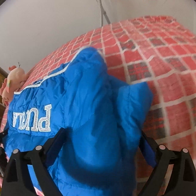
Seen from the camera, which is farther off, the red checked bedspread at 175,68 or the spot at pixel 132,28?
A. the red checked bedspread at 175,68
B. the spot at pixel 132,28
B

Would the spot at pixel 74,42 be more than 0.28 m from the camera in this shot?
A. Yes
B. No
A

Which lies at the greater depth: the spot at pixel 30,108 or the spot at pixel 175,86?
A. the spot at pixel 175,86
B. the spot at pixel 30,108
B

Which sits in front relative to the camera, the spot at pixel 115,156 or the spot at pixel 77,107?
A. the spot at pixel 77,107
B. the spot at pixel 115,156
B

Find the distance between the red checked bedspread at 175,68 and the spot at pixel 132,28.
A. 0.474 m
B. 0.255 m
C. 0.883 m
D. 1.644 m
B

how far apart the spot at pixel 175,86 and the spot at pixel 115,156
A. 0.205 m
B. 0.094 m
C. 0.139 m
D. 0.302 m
C

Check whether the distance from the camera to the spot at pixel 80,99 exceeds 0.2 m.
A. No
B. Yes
A

